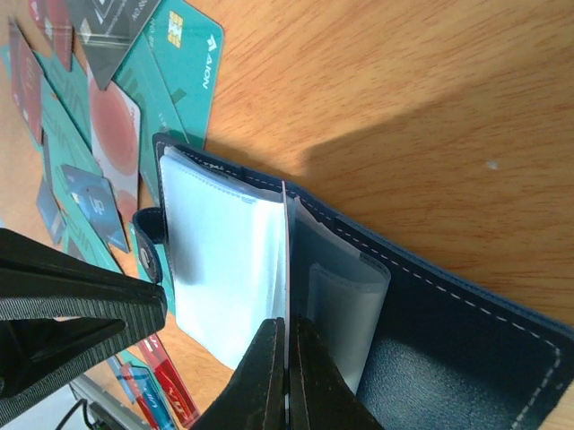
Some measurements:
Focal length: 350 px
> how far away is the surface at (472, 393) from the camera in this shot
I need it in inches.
3.5 inches.
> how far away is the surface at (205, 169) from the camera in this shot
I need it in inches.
5.2 inches.
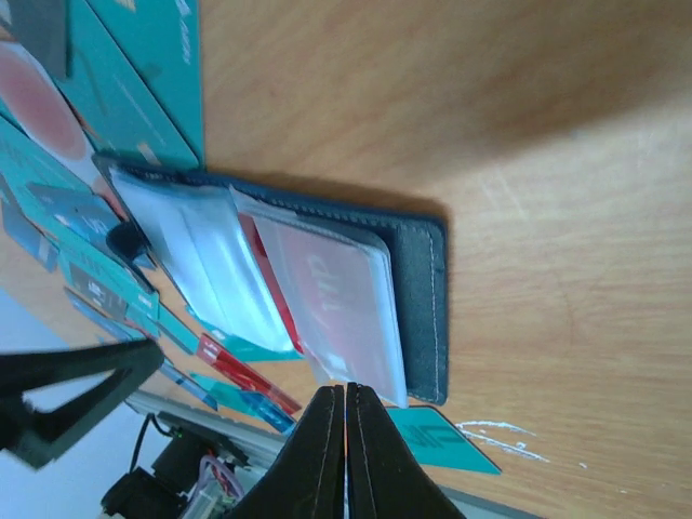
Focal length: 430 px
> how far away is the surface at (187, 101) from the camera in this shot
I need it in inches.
5.2 inches.
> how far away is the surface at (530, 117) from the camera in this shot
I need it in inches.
3.3 inches.
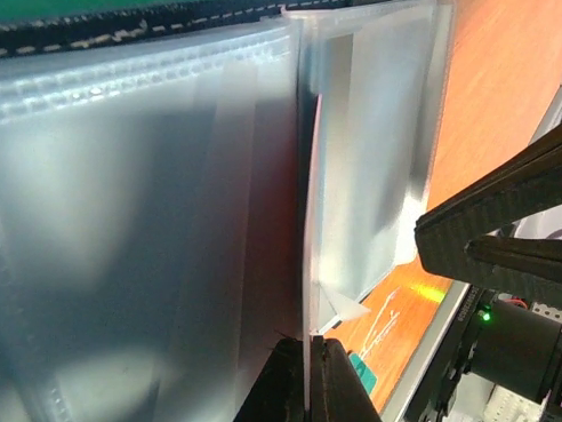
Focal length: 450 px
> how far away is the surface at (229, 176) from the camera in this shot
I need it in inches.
3.1 inches.
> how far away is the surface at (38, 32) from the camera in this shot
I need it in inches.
2.2 inches.
